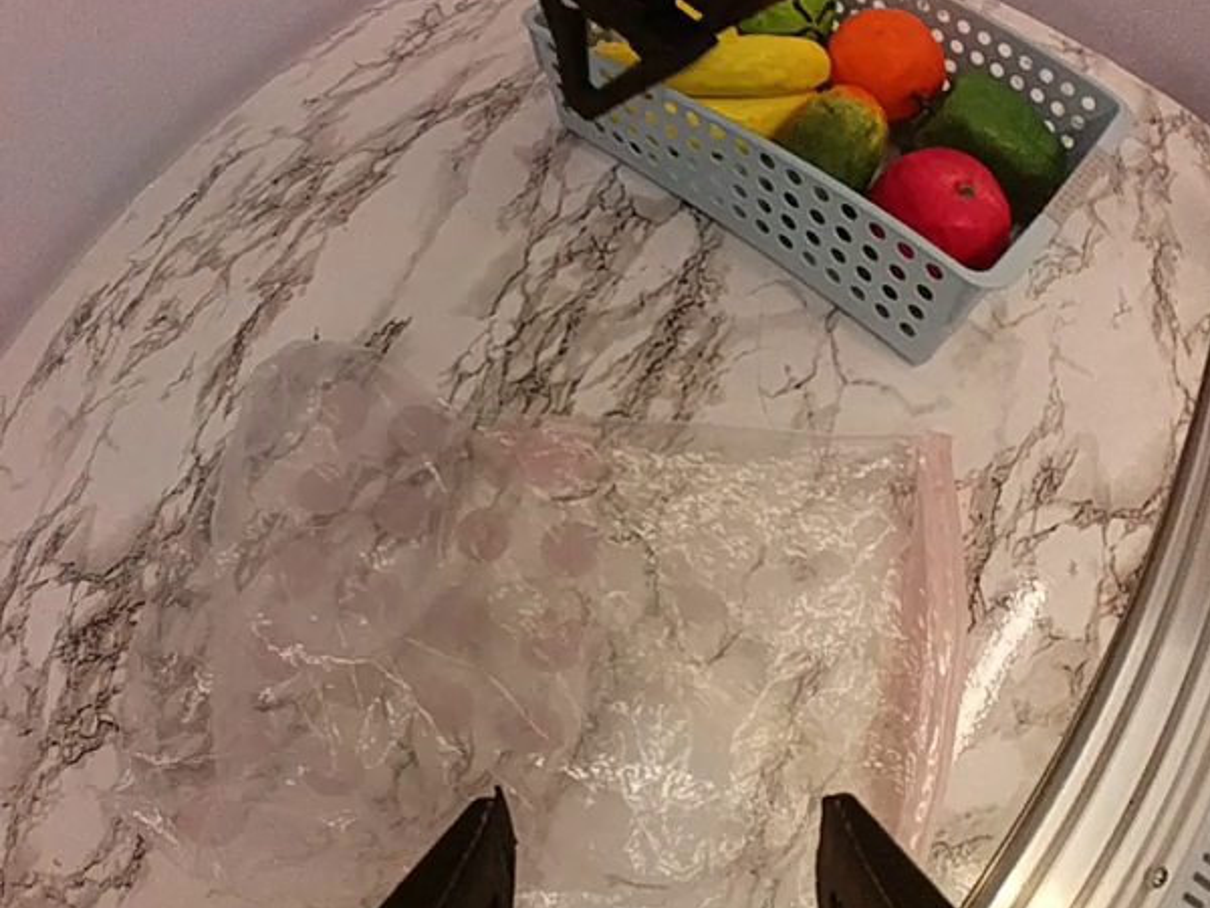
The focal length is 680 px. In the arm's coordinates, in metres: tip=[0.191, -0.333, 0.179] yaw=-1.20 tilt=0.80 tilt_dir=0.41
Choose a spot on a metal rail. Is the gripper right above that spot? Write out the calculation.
Metal rail: pixel (1190, 644)
Spot straight below the gripper: (681, 763)
Error right in the image ~ 0.255 m
Error up in the image ~ 0.029 m
Image right, in the arm's axes = (cos(yaw), sin(yaw)) = (cos(-1.20), sin(-1.20)) = (0.362, -0.932)
Image up, in the arm's axes = (-sin(yaw), cos(yaw)) = (0.932, 0.362)
Move = error right * image right + error up * image up = 0.255 * (0.362, -0.932) + 0.029 * (0.932, 0.362) = (0.119, -0.227) m
Target = tip + move = (0.191, -0.333) + (0.119, -0.227) = (0.310, -0.560) m
Distance to move = sqrt(0.119**2 + (-0.227)**2) = 0.256 m
Lined up (within 0.02 m)? 0.256 >= 0.02, so no
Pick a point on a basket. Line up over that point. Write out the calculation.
Basket: pixel (807, 220)
Spot straight below the gripper: (681, 763)
Error right in the image ~ 0.063 m
Error up in the image ~ 0.229 m
Image right, in the arm's axes = (cos(yaw), sin(yaw)) = (cos(-1.20), sin(-1.20)) = (0.362, -0.932)
Image up, in the arm's axes = (-sin(yaw), cos(yaw)) = (0.932, 0.362)
Move = error right * image right + error up * image up = 0.063 * (0.362, -0.932) + 0.229 * (0.932, 0.362) = (0.236, 0.024) m
Target = tip + move = (0.191, -0.333) + (0.236, 0.024) = (0.427, -0.309) m
Distance to move = sqrt(0.236**2 + 0.024**2) = 0.237 m
Already lined up (within 0.02 m)? 0.237 >= 0.02, so no
